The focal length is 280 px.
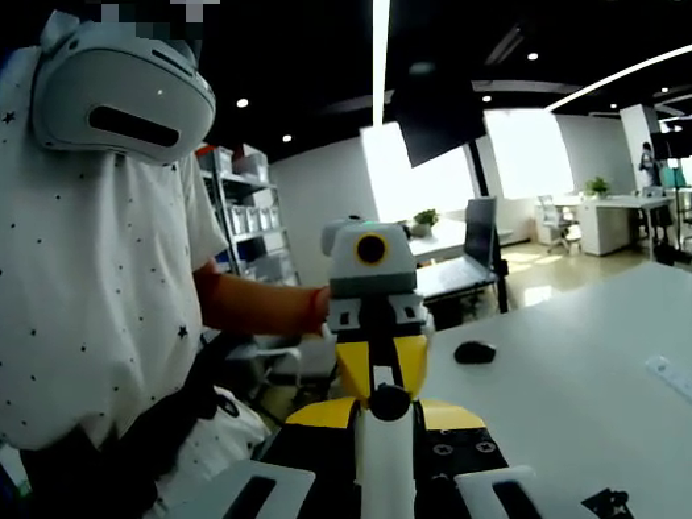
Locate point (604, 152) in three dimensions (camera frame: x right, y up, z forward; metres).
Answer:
(5.123, 2.304, 3.539)

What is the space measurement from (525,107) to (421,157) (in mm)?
4734

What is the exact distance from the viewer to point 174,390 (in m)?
0.193

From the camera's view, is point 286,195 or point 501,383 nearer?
point 501,383

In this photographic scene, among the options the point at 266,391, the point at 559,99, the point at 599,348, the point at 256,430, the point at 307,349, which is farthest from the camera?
the point at 559,99

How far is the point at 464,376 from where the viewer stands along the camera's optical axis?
0.524m

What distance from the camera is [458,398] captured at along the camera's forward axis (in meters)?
0.462

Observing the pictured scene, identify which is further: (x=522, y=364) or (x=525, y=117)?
(x=525, y=117)

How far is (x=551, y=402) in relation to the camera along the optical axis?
344 mm

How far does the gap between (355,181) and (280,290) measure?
414.9 centimetres

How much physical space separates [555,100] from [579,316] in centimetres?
546.0

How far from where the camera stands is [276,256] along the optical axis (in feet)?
10.120

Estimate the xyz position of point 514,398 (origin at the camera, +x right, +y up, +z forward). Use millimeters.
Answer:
(303, -256, 399)

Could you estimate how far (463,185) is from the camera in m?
4.129

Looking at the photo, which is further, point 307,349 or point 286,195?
point 286,195

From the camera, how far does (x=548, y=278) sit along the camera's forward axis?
8.829 ft

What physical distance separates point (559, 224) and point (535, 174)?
1216mm

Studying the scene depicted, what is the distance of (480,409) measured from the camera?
0.410m

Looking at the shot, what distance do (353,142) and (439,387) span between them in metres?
4.305

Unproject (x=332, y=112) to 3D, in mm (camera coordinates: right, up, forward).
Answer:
(-243, 2165, 3737)

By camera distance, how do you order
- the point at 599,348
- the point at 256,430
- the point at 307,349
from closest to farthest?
1. the point at 256,430
2. the point at 599,348
3. the point at 307,349

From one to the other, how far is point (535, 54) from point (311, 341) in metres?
3.892

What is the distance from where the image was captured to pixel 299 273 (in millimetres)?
4628
